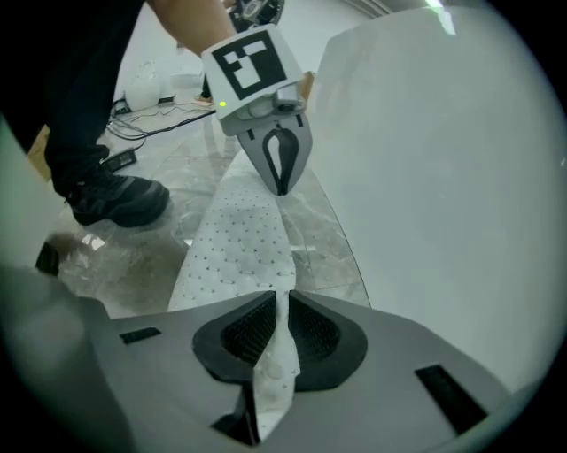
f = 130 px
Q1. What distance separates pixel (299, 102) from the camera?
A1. 104 millimeters

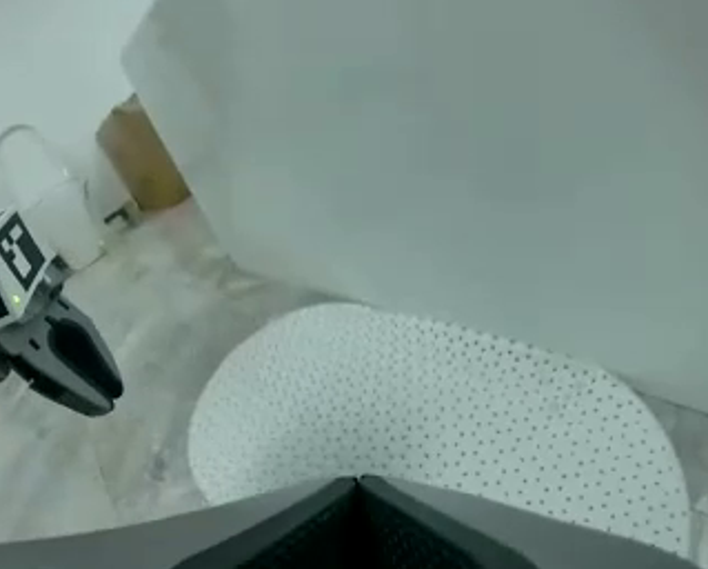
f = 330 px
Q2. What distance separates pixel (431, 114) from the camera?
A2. 283 millimeters

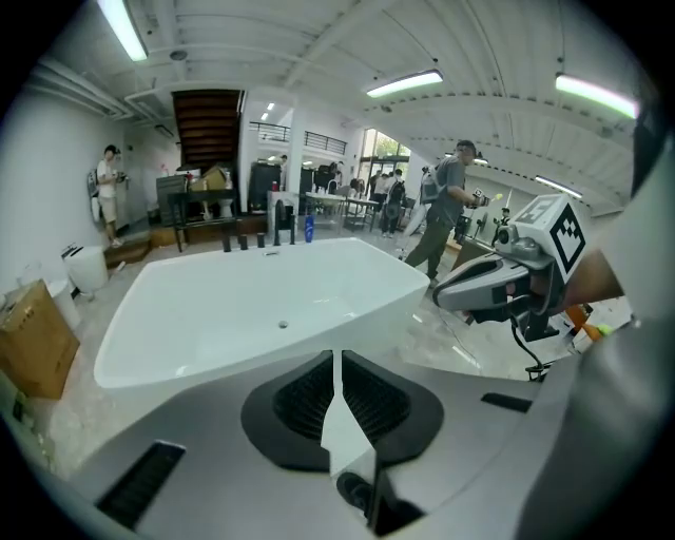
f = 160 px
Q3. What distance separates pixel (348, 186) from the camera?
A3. 3799 millimeters

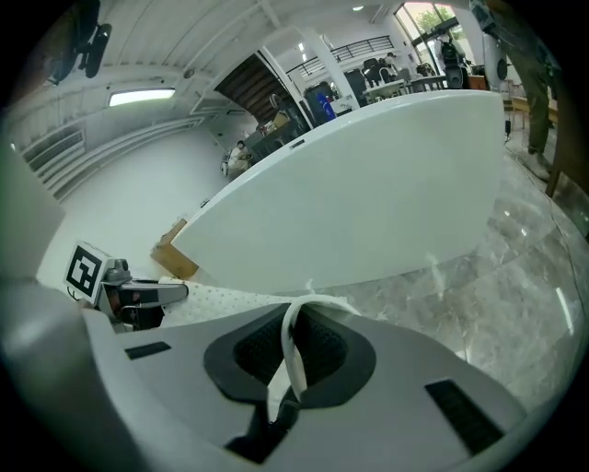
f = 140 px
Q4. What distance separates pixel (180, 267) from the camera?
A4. 1743 millimeters

